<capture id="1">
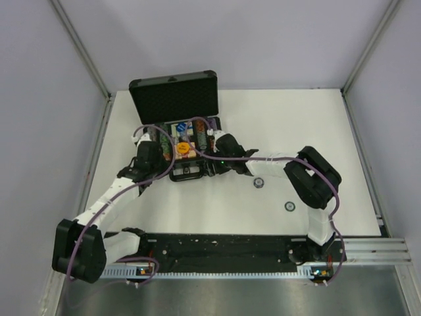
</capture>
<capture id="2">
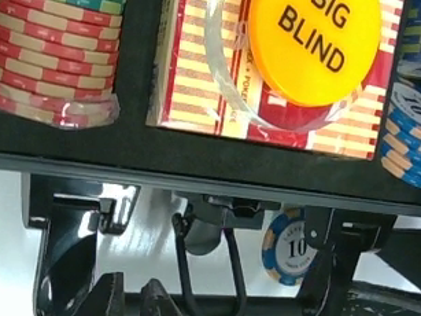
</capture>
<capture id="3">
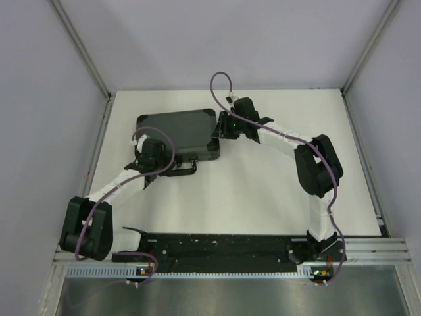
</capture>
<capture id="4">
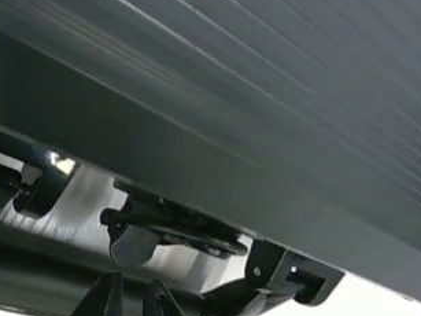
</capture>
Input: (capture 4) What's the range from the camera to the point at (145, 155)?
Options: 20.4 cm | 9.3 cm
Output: 9.3 cm
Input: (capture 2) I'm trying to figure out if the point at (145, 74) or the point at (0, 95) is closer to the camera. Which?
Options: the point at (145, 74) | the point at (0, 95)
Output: the point at (0, 95)
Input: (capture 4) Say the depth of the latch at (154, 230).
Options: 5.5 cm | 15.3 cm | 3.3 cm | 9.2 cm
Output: 15.3 cm
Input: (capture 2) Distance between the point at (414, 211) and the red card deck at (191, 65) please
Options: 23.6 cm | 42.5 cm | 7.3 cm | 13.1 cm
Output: 13.1 cm
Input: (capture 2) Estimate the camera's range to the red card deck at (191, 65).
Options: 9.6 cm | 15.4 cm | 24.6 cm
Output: 15.4 cm
